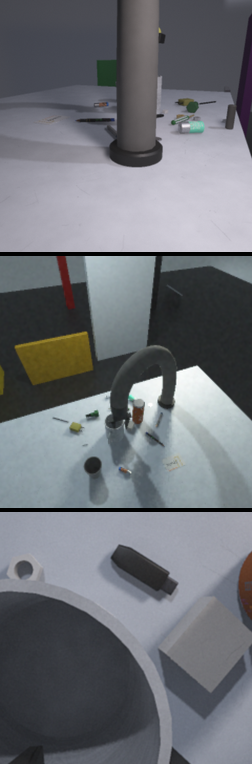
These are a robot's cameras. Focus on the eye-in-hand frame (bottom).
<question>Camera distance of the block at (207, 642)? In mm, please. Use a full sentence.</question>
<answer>From the lens, the block at (207, 642) is about 175 mm away.</answer>
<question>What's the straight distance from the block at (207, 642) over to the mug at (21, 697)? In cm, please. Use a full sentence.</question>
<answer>The real-world distance between the block at (207, 642) and the mug at (21, 697) is approximately 10.2 cm.</answer>
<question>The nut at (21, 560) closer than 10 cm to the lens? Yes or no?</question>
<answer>No.</answer>
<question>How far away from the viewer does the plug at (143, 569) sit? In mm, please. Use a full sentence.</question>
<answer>Along the camera's viewing axis, the plug at (143, 569) is 187 mm out.</answer>
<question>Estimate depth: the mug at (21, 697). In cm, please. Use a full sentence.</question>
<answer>The mug at (21, 697) is at a depth of 19.3 cm.</answer>
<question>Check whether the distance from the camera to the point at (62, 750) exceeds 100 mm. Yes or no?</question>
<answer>Yes.</answer>
